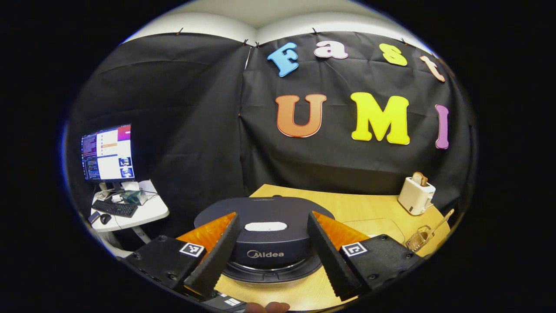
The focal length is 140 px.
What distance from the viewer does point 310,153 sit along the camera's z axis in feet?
2.401

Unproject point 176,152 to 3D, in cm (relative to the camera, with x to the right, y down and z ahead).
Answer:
(-61.4, -4.0, 68.1)

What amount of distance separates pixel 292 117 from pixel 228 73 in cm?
60.5

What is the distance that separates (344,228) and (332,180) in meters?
0.651

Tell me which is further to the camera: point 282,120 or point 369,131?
point 282,120

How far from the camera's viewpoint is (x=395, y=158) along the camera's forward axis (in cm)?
49.7

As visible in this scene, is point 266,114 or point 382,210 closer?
point 382,210

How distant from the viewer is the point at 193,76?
1.982 feet

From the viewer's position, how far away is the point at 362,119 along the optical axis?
56.5 centimetres

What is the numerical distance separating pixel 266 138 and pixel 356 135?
0.513 meters

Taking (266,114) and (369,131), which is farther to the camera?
(266,114)

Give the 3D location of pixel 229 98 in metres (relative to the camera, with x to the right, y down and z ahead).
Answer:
(-0.329, -0.464, 0.834)

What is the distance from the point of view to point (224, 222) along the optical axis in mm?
120

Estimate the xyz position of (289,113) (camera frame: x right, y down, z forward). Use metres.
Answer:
(0.073, -0.300, 0.773)

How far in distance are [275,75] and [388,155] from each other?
34.22 inches

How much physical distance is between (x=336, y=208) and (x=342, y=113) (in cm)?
52.2

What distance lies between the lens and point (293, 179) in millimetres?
808

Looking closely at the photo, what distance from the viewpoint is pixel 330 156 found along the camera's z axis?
26.90 inches

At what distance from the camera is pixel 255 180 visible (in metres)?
0.936

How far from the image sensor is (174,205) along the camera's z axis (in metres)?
0.680

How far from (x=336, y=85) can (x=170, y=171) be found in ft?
3.679
